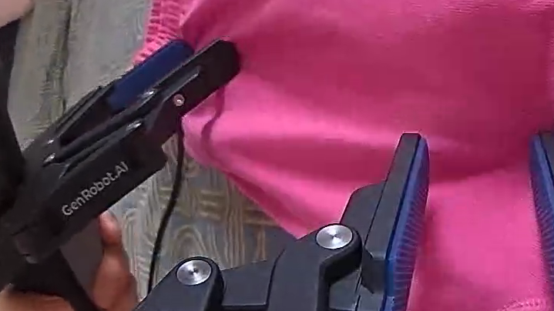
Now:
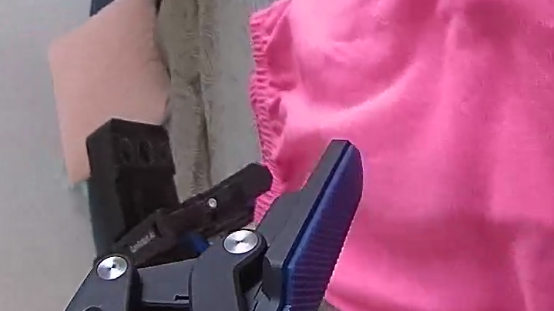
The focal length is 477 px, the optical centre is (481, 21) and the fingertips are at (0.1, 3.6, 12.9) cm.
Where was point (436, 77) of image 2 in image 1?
out of view
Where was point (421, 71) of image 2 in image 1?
out of view
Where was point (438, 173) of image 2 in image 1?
out of view
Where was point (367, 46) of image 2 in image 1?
out of view
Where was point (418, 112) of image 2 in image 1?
out of view
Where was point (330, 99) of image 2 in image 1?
out of view
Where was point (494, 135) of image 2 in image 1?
out of view
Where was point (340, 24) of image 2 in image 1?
out of view
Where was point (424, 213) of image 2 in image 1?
[427, 21]
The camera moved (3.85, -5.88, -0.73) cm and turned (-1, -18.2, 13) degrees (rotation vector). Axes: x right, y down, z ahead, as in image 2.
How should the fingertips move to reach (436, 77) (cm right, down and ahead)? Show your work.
Same point in image 1: out of view, so can't triangulate
Depth by eye ≈ 13.4 cm
Right of the camera = (x − centre x) × depth / focal length = (436 − 481) × 13.4 / 477 = -1.3 cm
Down from the camera = (y − centre y) × depth / focal length = (77 − 21) × 13.4 / 477 = 1.6 cm
Offset = (right, down, depth) − fingertips = (-1.3, 1.6, 13.4) − (0.1, 3.6, 12.9) = (-1.4, -2.0, 0.5) cm
Would the fingertips close on that exact spot? no
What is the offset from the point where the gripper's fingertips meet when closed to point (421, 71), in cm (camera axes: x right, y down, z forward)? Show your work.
Same point in image 1: out of view, so can't triangulate
Depth by eye ≈ 13.9 cm
Right of the camera = (x − centre x) × depth / focal length = (421 − 481) × 13.9 / 477 = -1.7 cm
Down from the camera = (y − centre y) × depth / focal length = (71 − 21) × 13.9 / 477 = 1.5 cm
Offset = (right, down, depth) − fingertips = (-1.7, 1.5, 13.9) − (0.1, 3.6, 12.9) = (-1.8, -2.1, 1.0) cm
Would the fingertips close on that exact spot? no
